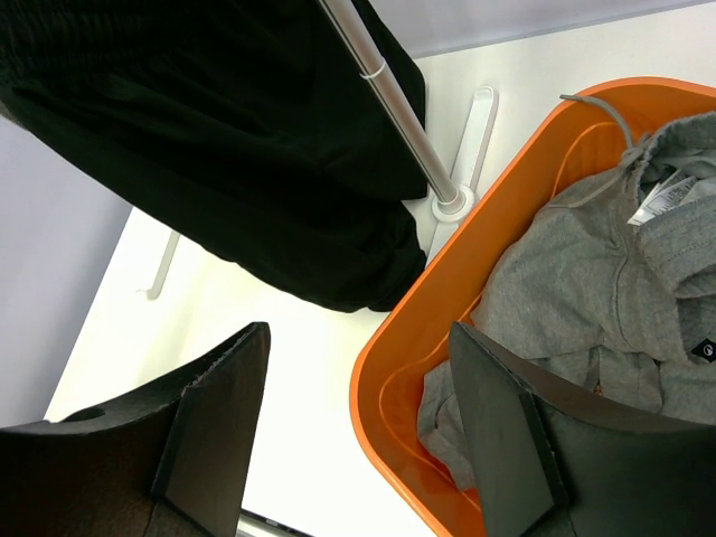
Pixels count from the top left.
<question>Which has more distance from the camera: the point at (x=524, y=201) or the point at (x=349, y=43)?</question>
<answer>point at (x=524, y=201)</answer>
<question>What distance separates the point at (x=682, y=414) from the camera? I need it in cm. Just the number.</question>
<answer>36.0</answer>
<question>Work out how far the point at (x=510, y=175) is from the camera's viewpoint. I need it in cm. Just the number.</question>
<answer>37.6</answer>
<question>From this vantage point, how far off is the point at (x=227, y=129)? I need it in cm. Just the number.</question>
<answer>34.5</answer>
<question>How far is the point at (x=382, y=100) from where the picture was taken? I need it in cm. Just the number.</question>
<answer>38.2</answer>
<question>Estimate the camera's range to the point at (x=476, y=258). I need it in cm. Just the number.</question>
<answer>41.0</answer>
